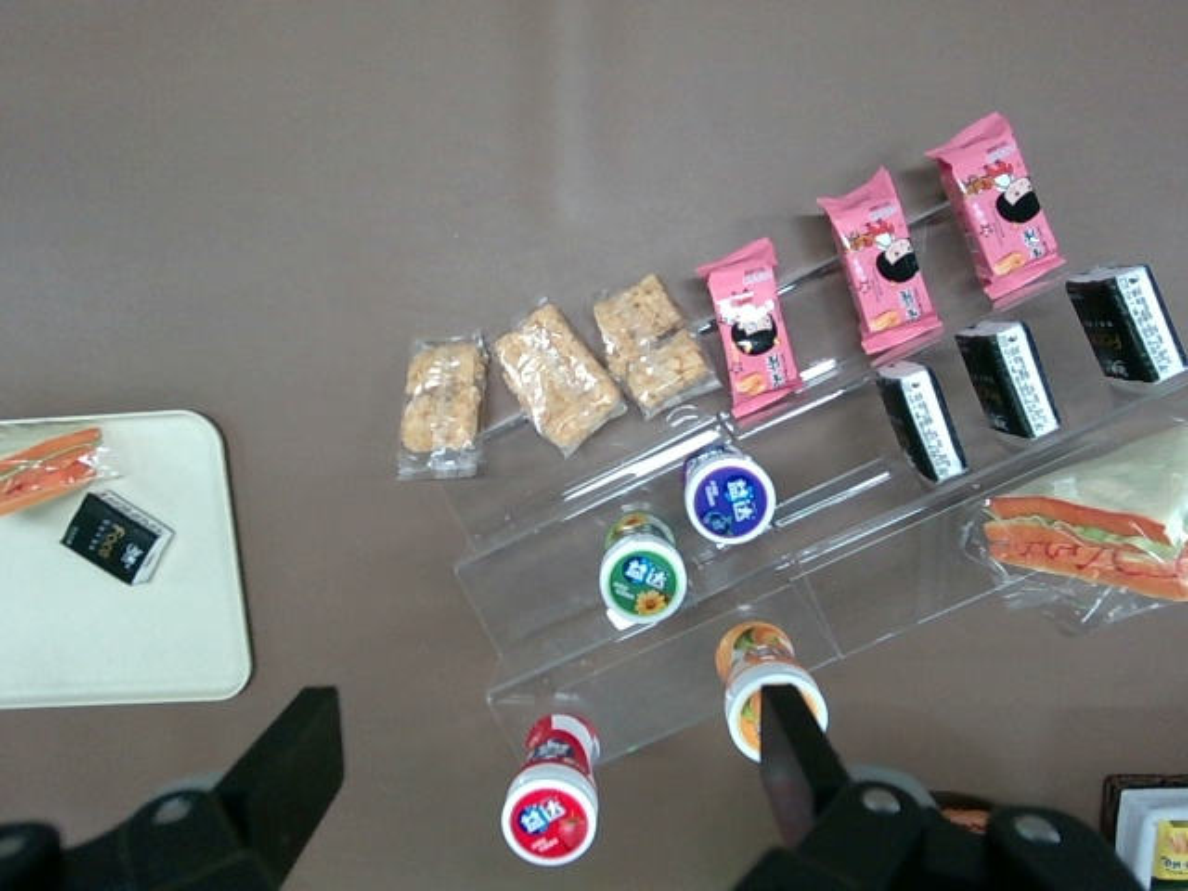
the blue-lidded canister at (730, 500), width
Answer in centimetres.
5.5 cm wide.
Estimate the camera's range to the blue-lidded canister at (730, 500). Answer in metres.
0.443 m from the camera.
